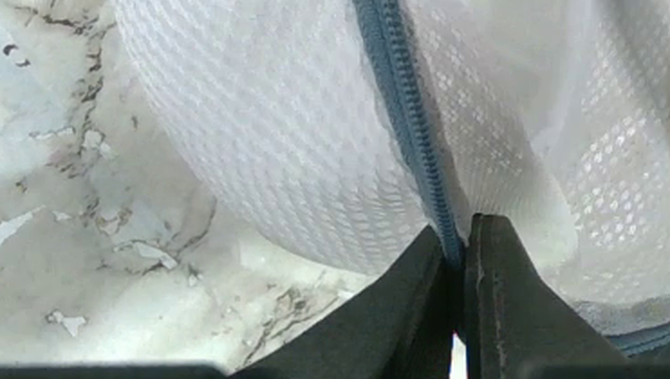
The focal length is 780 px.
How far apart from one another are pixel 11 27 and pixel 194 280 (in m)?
0.074

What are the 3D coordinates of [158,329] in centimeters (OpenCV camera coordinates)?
(-4.3, 3.5, 21.3)

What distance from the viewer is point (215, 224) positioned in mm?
218

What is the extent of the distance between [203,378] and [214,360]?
19.0 centimetres

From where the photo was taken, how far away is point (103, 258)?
206 mm

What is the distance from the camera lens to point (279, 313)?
22.8cm

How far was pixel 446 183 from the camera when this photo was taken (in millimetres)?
137

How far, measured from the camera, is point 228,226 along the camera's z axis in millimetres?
219

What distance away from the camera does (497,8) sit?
9.97 inches

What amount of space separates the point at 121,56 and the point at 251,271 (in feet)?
0.214

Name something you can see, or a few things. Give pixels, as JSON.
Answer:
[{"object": "round white mesh laundry bag", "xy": [217, 67]}]

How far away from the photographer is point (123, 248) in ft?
0.681

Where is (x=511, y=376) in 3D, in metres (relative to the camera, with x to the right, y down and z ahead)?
(0.016, 0.017, 0.072)

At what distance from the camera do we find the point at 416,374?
0.250 ft
